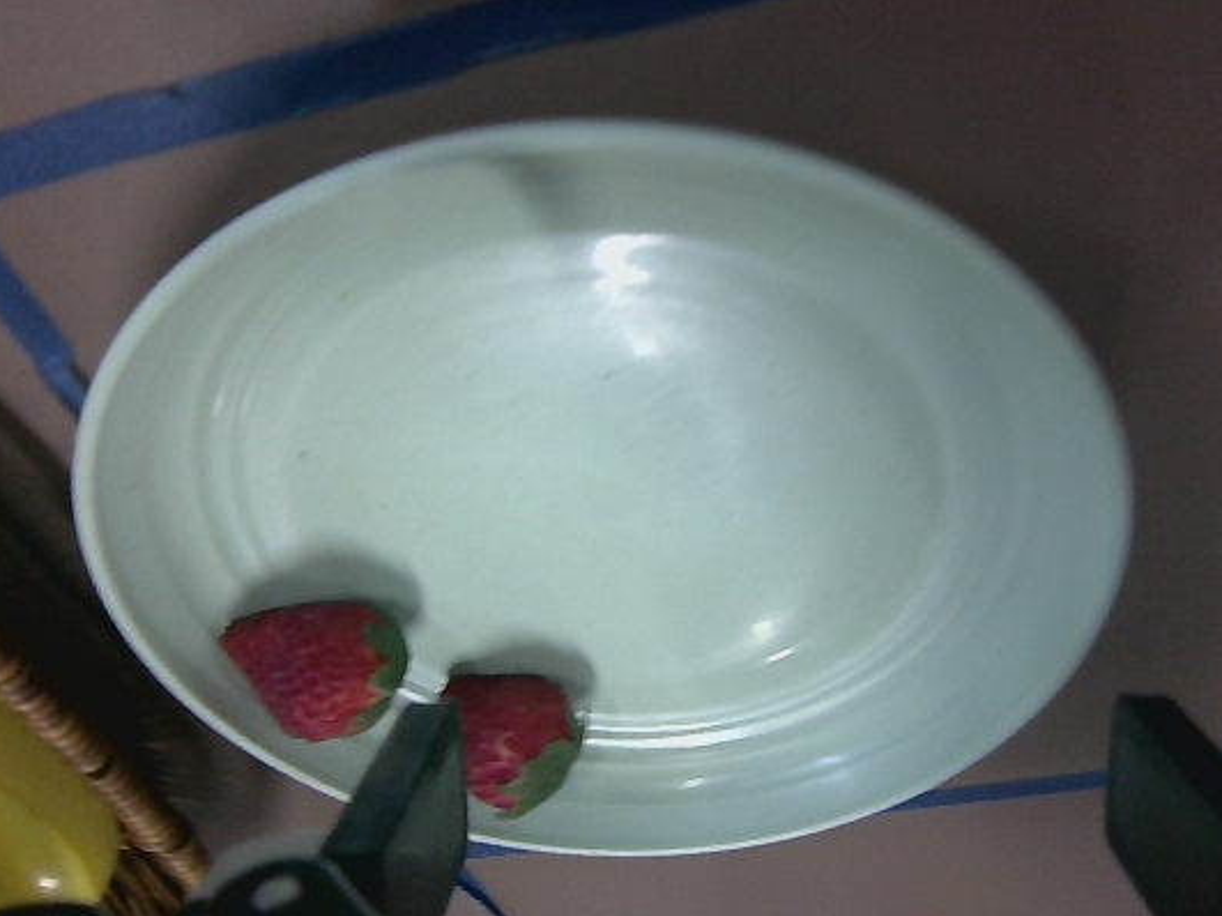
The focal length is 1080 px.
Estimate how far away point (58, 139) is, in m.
0.17
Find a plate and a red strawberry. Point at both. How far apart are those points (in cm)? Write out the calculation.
Plate: pixel (680, 424), depth ≈ 20.5 cm
Red strawberry: pixel (323, 663), depth ≈ 22.6 cm
Offset across the image ≈ 9.0 cm
Depth offset = 22.6 - 20.5 = 2.1 cm
Straight-line distance = sqrt(offset across the image^2 + depth offset^2) = sqrt(9.0^2 + 2.1^2) = 9.2 cm
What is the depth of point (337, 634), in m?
0.23
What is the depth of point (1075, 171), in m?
0.17
